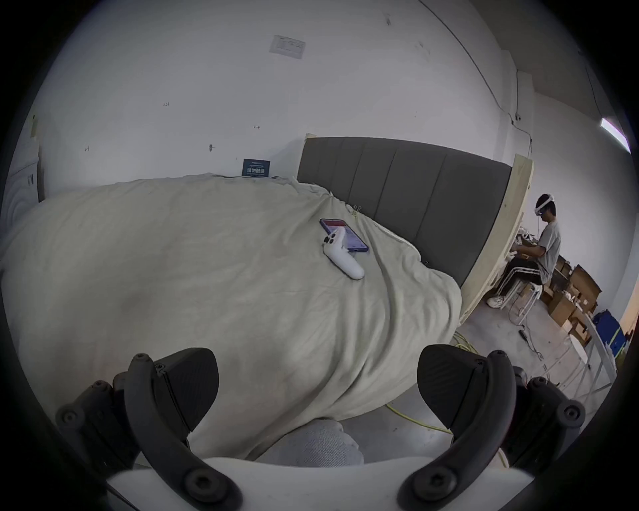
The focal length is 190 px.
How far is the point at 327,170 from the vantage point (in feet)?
2.653

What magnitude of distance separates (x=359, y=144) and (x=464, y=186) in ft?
1.409

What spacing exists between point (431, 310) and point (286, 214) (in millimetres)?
427

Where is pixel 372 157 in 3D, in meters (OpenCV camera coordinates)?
(0.173, -0.324, 0.556)

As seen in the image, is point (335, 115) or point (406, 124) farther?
point (406, 124)

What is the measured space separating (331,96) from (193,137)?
960mm

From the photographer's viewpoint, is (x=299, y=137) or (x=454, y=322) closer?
(x=454, y=322)

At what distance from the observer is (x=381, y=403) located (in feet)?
0.721

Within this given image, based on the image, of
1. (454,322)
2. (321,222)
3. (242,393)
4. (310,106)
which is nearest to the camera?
(242,393)

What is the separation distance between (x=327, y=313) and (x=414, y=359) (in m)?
0.155

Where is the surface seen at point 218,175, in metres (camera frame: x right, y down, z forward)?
(-0.633, -0.505, 1.005)

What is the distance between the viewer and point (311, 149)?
96.0cm

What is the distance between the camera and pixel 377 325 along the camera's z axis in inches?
9.89

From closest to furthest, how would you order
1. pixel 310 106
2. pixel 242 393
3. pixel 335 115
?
pixel 242 393
pixel 310 106
pixel 335 115

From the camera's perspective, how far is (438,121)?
1477mm

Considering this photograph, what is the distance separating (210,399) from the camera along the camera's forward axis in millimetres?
64

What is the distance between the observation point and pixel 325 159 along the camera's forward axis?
820 mm

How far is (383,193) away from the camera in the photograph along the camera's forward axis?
528 millimetres

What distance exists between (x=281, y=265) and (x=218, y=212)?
0.275m

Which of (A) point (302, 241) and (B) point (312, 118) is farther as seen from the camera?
(B) point (312, 118)

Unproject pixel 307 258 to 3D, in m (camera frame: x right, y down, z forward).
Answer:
(-0.025, 0.004, 0.367)

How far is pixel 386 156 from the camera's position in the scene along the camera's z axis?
50.4 cm

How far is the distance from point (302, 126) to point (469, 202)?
3.821ft
